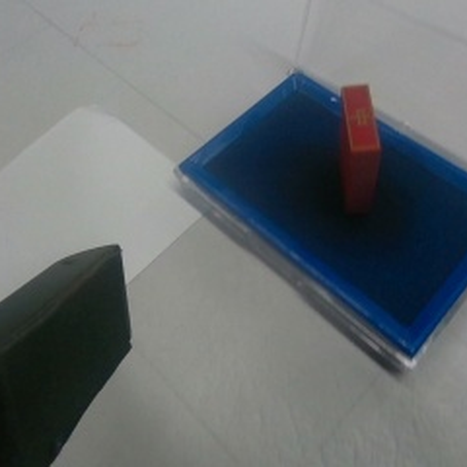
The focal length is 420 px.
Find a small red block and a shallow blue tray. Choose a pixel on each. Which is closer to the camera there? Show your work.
Small red block: at (359, 146), depth: about 14.5 cm
Shallow blue tray: at (275, 224), depth: about 18.1 cm
Depths: 14.5 < 18.1
Closer: small red block
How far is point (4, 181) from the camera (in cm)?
22.1
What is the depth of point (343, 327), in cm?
17.4
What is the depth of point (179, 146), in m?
0.226
